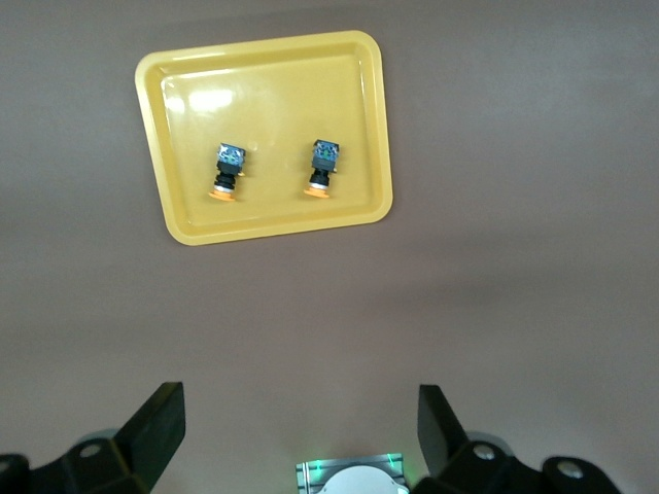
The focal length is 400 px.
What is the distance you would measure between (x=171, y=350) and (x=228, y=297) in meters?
0.13

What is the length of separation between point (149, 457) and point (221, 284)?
52.5 centimetres

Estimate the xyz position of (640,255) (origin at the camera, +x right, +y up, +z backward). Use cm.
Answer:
(52.1, -1.2, -66.5)

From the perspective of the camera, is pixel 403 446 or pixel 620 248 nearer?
pixel 620 248

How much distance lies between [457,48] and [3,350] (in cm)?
84.4

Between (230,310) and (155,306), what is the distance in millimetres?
117

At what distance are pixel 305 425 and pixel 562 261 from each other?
0.52 metres

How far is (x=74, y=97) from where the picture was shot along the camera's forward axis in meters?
0.56

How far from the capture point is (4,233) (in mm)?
592

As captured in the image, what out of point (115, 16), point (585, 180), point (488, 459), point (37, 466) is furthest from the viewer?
point (37, 466)

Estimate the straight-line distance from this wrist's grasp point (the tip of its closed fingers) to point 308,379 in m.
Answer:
0.54

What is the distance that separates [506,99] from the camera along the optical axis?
593 millimetres

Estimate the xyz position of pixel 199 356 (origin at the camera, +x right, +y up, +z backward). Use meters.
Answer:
(-0.220, -0.179, -0.658)

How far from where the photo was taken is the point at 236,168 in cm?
56.1

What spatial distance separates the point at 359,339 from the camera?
668 mm

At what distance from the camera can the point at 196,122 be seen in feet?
1.89

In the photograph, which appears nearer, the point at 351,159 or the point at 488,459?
the point at 488,459

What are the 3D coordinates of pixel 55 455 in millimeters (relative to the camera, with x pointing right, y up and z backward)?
(-479, -358, -683)

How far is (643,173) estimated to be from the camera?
63.2 cm

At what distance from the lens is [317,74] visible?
1.870 ft

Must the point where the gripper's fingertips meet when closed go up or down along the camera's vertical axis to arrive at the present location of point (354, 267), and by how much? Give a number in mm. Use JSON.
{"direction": "up", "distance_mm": 30}

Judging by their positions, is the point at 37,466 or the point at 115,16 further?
the point at 37,466

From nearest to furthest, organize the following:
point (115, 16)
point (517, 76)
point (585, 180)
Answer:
point (115, 16) < point (517, 76) < point (585, 180)

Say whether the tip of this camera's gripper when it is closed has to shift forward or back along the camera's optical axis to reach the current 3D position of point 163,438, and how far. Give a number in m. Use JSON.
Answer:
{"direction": "back", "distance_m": 0.034}

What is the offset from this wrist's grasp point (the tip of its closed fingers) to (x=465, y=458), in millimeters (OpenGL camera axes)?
(46, 5, 60)

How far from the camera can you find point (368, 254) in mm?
636

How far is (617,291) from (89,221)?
2.848 ft
